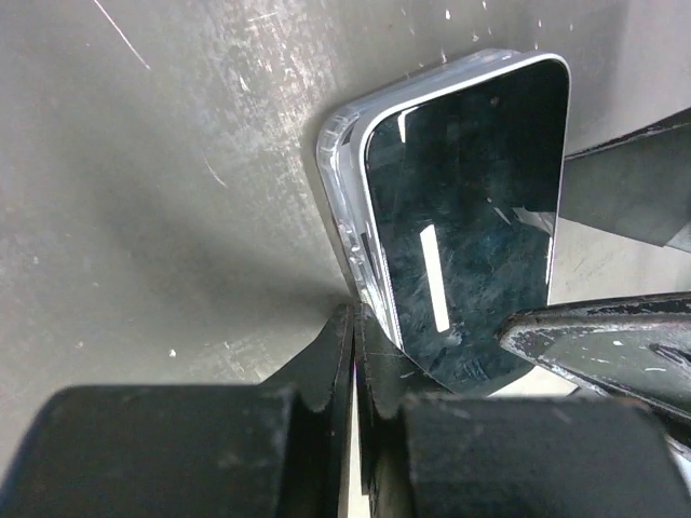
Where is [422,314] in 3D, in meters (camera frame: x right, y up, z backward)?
(0.025, -0.019, -0.148)

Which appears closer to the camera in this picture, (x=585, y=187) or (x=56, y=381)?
(x=56, y=381)

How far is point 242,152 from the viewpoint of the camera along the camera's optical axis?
111mm

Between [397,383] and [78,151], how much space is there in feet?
0.28

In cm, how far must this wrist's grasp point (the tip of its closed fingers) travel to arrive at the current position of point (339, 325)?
3.0

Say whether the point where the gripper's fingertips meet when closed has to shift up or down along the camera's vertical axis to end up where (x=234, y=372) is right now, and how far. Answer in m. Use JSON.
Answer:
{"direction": "down", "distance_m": 0.018}

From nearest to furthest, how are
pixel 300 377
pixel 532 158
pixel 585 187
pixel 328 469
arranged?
pixel 328 469, pixel 300 377, pixel 532 158, pixel 585 187

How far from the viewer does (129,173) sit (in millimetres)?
99

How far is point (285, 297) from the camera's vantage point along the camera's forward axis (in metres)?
0.14

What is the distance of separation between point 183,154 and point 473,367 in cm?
13.6

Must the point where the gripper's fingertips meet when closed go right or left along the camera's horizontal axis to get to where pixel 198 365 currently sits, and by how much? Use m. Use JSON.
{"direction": "left", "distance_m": 0.048}

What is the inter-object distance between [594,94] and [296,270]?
0.14 m

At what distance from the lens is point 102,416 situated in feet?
0.11

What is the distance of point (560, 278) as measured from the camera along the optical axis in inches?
8.49

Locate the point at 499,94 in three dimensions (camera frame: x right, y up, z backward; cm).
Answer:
(4.2, 4.7, -12.0)

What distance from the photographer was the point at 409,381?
0.08 m

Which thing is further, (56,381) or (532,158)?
(532,158)

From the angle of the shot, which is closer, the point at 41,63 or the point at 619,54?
the point at 41,63

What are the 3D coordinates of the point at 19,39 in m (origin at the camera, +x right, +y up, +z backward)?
(-0.064, 0.043, -0.081)

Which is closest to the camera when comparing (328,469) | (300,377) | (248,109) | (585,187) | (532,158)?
(328,469)

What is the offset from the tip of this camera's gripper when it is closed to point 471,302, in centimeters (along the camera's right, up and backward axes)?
(4.4, 0.3, -0.8)

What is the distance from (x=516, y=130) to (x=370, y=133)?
0.05m

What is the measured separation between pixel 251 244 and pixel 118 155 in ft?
0.13

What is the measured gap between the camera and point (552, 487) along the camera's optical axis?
29 mm

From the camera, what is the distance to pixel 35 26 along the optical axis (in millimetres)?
81

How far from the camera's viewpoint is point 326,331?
0.11 metres

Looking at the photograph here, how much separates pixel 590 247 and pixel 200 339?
0.20 meters
